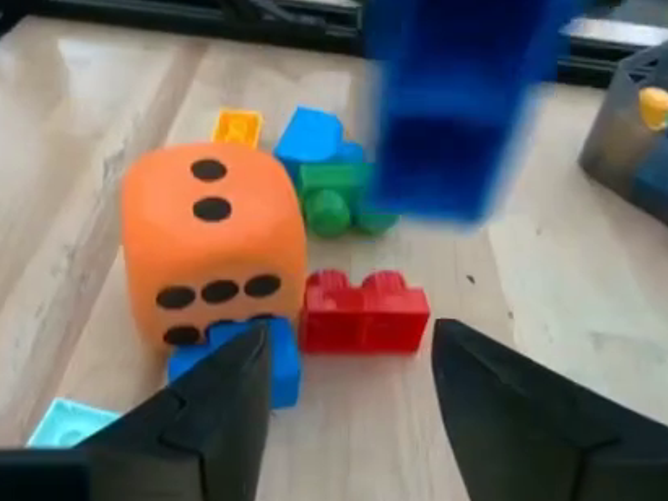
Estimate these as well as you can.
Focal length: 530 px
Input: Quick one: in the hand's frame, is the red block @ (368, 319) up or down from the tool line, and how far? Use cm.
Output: down by 7.0 centimeters
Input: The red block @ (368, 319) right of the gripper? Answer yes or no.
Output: yes
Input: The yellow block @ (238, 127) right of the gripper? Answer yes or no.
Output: no
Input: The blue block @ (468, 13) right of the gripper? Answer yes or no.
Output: yes
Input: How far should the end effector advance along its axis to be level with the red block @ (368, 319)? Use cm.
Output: 13.9 centimeters
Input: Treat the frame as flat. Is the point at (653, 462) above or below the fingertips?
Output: below
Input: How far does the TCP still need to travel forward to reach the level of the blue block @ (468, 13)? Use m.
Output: 0.024 meters
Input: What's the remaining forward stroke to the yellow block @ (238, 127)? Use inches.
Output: 11.3 inches
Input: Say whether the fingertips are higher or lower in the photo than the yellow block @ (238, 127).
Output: lower
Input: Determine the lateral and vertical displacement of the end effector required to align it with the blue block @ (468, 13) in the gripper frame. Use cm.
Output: right by 2.5 centimeters and up by 6.3 centimeters
